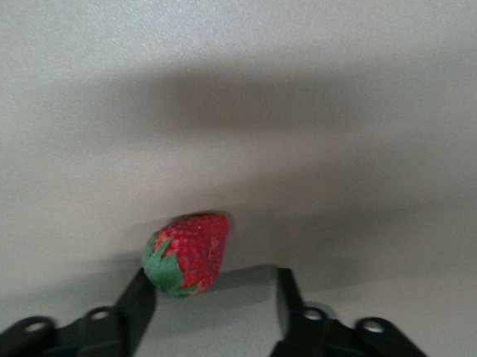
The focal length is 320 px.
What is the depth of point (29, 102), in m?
0.127
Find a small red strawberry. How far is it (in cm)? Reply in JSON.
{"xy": [184, 253], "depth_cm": 12.3}
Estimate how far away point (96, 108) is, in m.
0.129
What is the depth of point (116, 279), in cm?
15.4
